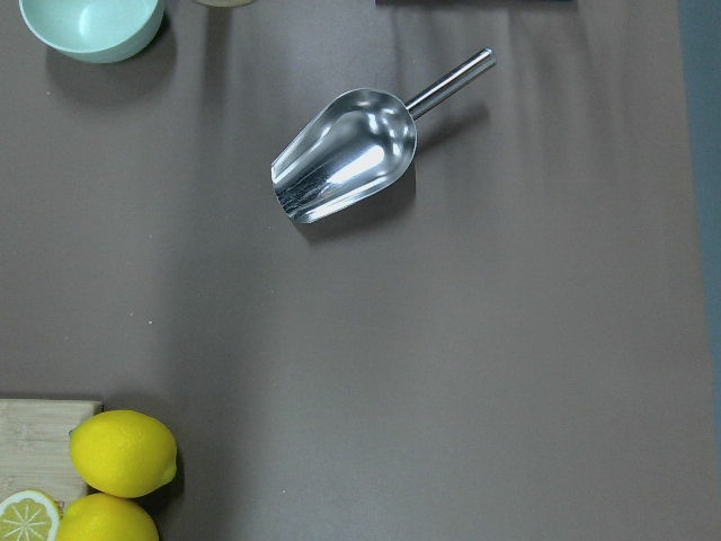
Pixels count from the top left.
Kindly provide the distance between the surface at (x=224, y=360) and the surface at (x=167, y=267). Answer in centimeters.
About 10.5 centimeters

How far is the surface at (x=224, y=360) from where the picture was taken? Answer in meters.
About 0.485 meters

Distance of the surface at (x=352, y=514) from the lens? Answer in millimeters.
About 462 millimeters

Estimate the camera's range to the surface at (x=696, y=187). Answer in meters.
About 0.511 meters

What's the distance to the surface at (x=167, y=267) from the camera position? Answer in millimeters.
About 500 millimeters

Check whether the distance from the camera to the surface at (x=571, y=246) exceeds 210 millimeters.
Yep

